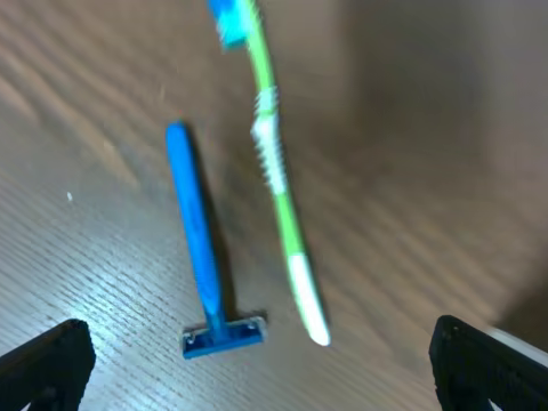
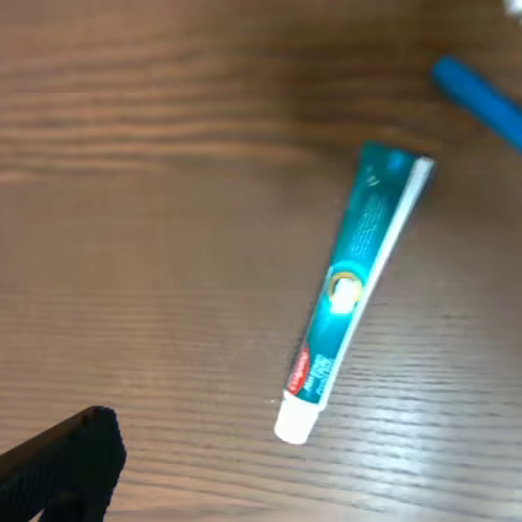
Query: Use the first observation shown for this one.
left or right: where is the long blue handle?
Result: left
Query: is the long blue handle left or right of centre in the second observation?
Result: right
